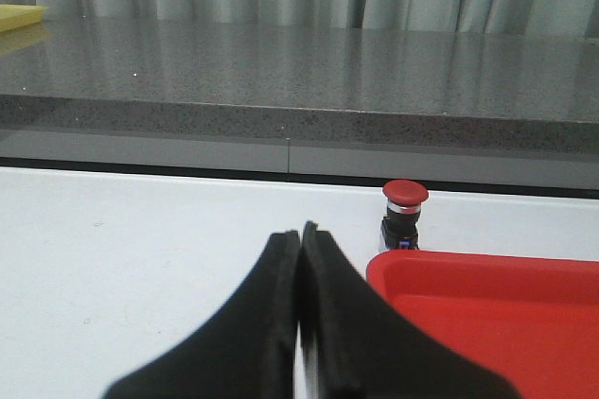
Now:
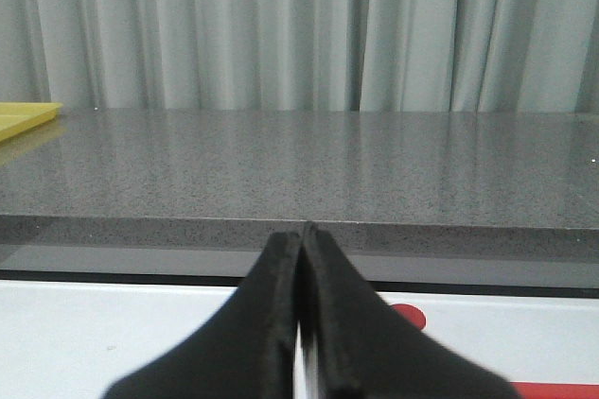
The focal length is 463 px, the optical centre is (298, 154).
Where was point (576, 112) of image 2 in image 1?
[586, 37]
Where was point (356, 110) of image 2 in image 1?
[358, 27]
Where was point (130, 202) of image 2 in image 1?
[118, 88]
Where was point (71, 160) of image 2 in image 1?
[56, 54]
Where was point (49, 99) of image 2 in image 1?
[35, 4]
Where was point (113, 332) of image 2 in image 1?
[101, 211]
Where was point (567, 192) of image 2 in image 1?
[578, 94]
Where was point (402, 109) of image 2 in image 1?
[407, 28]
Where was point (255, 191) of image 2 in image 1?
[252, 84]
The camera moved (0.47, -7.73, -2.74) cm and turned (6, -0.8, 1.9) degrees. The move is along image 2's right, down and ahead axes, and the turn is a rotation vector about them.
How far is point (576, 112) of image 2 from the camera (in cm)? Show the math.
Match in image 1: (586, 37)
Lens distortion: small
With the camera's turn undone = (586, 37) rotated by (-6, 0.8, -1.9) degrees = (585, 77)
Parallax in y = 77 - 112 = -35 px
Pixels from centre = 77 - 154 = -77 px
Depth = (focal length * move down - pixels from centre * move ahead) / parallax = (463 * (-7.73) - (-77) * (-2.74)) / (-35) = (-3578.99 - 210.98) / (-35) = -3789.97 / (-35) = 108.3 cm
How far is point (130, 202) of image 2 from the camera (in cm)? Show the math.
Match in image 1: (118, 88)
Lens distortion: small
With the camera's turn undone = (118, 88) rotated by (-6, 0.8, -1.9) degrees = (126, 143)
Parallax in y = 143 - 202 = -59 px
Pixels from centre = 143 - 154 = -11 px
Depth = (focal length * move down - pixels from centre * move ahead) / parallax = (463 * (-7.73) - (-11) * (-2.74)) / (-59) = (-3578.99 - 30.14) / (-59) = -3609.13 / (-59) = 61.2 cm
